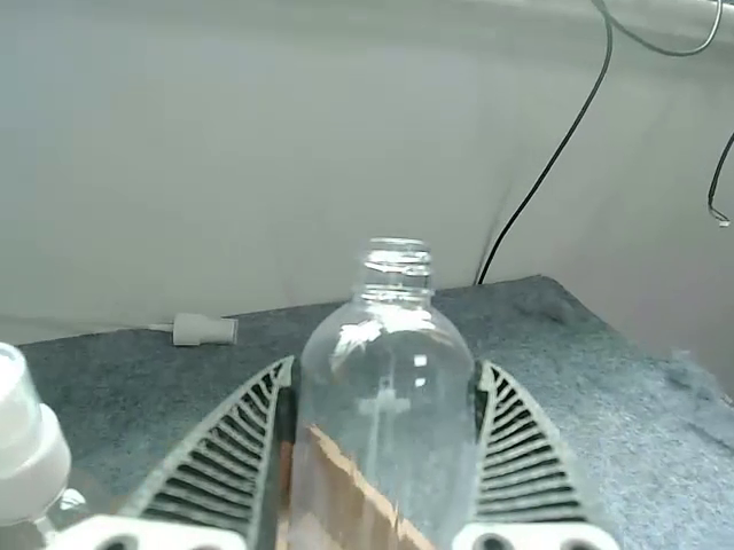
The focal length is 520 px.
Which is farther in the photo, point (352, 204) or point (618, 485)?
point (352, 204)

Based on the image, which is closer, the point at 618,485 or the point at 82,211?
the point at 618,485

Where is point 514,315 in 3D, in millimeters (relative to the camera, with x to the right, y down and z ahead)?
(115, 34, 441)

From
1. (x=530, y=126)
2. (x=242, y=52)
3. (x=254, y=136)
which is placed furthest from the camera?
(x=530, y=126)

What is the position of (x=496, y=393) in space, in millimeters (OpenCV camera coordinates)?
(26, 26, 116)

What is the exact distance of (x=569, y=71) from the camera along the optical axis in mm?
422

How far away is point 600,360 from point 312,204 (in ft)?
0.81

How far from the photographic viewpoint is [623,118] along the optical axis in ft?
1.55

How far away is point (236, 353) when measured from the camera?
354mm

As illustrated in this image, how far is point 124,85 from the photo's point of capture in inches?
11.64

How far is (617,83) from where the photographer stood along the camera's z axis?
1.468 feet

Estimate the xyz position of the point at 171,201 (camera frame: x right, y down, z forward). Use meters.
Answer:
(-0.136, -0.049, 0.339)

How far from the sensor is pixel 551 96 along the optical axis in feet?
1.40

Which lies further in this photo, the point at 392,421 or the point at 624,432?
the point at 624,432

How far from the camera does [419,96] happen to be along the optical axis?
1.241 ft

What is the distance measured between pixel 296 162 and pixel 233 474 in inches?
11.73

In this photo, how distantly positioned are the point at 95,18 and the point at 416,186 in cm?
23.8

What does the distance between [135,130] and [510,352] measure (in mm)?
296

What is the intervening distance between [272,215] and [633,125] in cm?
34.5

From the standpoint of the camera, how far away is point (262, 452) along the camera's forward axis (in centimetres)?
9.7

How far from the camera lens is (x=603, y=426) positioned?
1.078 feet

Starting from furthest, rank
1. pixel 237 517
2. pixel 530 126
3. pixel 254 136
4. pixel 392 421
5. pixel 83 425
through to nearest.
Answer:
pixel 530 126
pixel 254 136
pixel 83 425
pixel 392 421
pixel 237 517

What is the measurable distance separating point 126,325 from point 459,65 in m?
0.30
